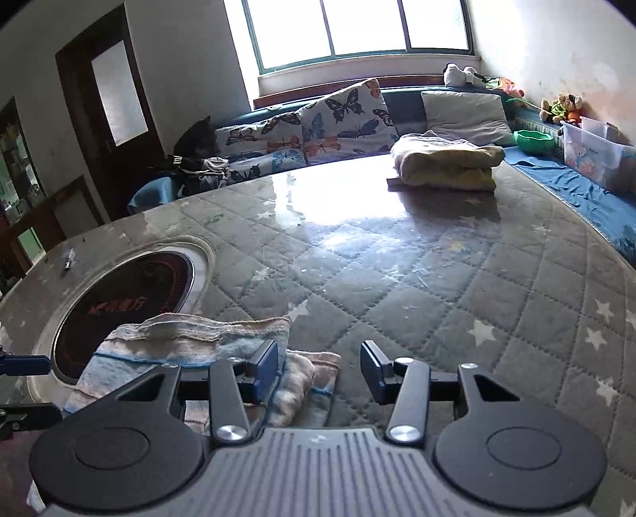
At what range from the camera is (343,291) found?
25.3 cm

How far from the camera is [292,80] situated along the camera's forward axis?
2222 millimetres

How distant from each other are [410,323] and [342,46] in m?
2.917

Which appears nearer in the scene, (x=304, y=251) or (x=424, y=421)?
(x=424, y=421)

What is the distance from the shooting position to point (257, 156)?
1723 mm

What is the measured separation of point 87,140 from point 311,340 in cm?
305.7

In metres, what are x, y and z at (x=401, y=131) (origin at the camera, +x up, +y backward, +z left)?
(0.969, -1.761, -0.562)

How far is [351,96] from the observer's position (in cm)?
162.3

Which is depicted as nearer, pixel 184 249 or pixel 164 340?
pixel 164 340

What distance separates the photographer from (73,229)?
2.349 meters

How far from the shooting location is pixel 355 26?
2004 millimetres

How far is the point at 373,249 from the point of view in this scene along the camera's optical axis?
29.3cm

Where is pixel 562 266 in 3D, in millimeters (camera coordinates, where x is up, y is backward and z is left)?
(8, -213, -237)

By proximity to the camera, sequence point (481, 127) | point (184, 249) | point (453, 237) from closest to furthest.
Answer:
point (453, 237) < point (184, 249) < point (481, 127)

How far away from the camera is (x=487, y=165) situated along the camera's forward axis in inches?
13.58

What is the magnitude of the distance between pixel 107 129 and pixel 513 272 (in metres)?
3.227

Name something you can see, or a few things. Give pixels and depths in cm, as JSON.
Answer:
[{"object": "table", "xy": [398, 278], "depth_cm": 25.2}]

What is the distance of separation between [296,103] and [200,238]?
5.803ft
